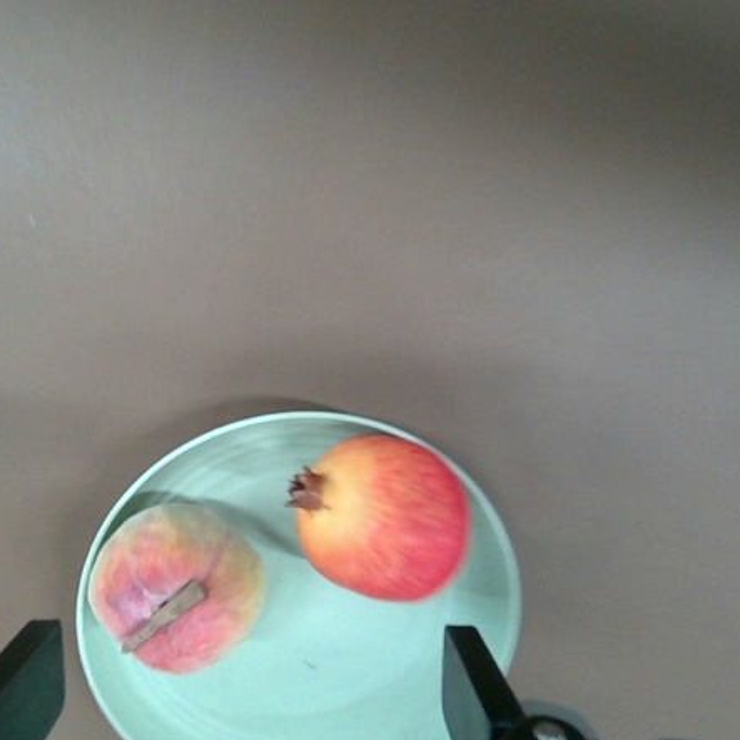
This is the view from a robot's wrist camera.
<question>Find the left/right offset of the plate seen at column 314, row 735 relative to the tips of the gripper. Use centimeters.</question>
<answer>right 2.0 centimeters</answer>
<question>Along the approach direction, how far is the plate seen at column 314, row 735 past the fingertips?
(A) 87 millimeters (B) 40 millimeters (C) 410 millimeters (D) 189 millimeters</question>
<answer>(D) 189 millimeters</answer>
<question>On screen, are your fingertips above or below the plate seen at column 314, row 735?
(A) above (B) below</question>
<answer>(A) above</answer>
